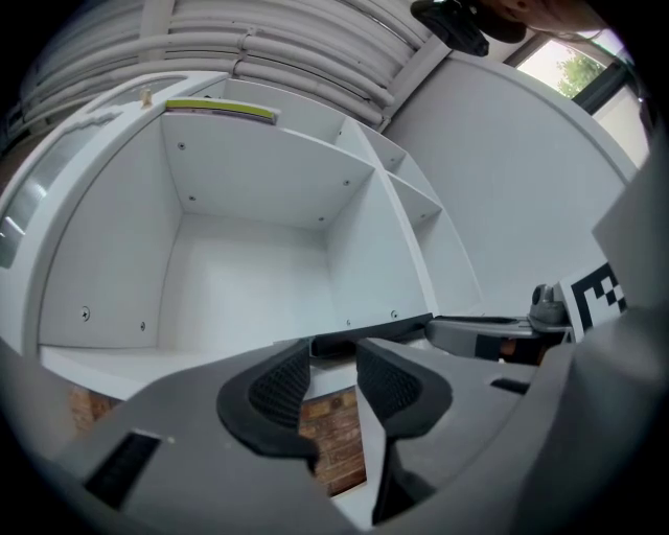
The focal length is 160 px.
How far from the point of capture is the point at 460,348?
0.10 metres

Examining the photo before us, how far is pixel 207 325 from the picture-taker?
0.810 feet

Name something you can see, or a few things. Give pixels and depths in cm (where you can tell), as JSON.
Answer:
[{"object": "window", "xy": [570, 68]}, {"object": "white shelf", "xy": [251, 250], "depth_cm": 34.6}]

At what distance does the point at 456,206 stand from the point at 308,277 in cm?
85.0

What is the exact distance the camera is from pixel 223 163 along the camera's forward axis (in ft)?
0.71

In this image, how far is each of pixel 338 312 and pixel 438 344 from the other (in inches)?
10.73

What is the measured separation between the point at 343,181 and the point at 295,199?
114 mm

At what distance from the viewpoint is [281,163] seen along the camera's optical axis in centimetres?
24.7

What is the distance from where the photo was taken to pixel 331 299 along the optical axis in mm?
402

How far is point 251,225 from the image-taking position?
36.5 centimetres

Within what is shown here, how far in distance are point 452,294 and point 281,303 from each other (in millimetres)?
458

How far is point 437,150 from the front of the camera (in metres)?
0.76

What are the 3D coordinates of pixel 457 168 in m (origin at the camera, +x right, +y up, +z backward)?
(0.684, 0.543, -0.667)

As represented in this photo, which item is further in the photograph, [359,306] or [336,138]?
[336,138]

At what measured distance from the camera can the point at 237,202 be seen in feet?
1.00

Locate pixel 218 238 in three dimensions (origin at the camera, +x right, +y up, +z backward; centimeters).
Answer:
(-26.9, 6.2, -31.5)

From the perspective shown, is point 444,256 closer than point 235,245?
No

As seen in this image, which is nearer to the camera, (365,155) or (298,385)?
(298,385)
